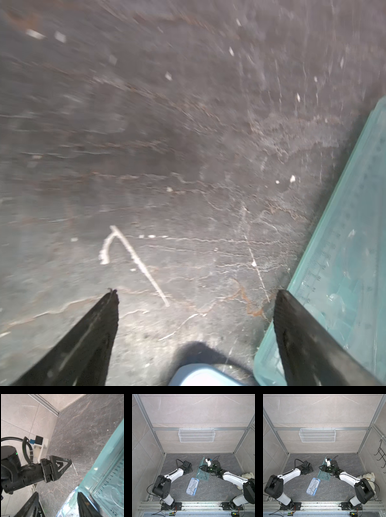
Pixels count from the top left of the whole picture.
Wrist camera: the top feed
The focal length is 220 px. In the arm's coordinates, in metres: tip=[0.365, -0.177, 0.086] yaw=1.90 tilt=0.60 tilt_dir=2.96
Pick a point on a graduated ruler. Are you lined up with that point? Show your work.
Graduated ruler: at (323, 267)
Where the gripper would land if it went straight down: (167, 262)
Offset right in the picture ≈ 0.149 m
Offset up in the picture ≈ -0.018 m
Picture right, in the arm's axes = (cos(yaw), sin(yaw)) = (cos(1.90), sin(1.90)) = (-0.323, 0.946)
Picture up, in the arm's axes = (-sin(yaw), cos(yaw)) = (-0.946, -0.323)
Move = offset right · picture right + offset up · picture up = 0.149 · (-0.323, 0.946) + (-0.018) · (-0.946, -0.323) = (-0.031, 0.147) m
New position = tip + move = (0.365, -0.177) + (-0.031, 0.147) = (0.334, -0.030) m
Distance to move = √((-0.031)² + 0.147²) = 0.150 m
Lined up (within 0.02 m)? 0.150 ≥ 0.02, so no
